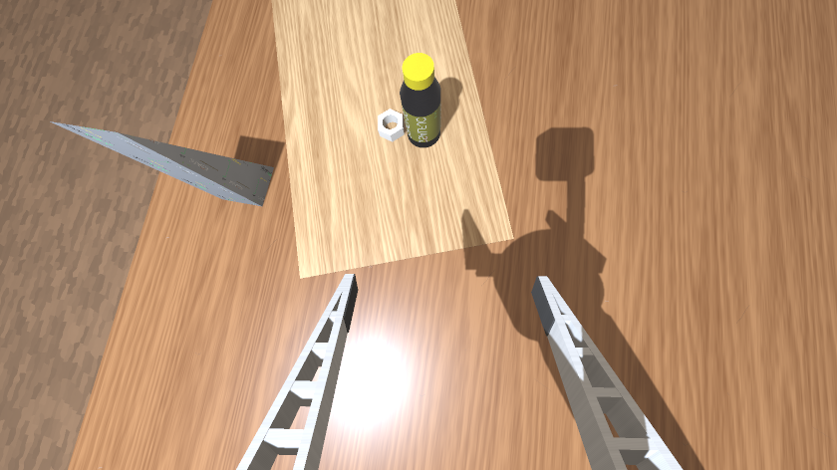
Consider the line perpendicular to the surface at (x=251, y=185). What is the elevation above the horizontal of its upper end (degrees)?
0

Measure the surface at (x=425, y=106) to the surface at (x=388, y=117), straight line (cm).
10

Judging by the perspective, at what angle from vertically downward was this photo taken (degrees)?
12

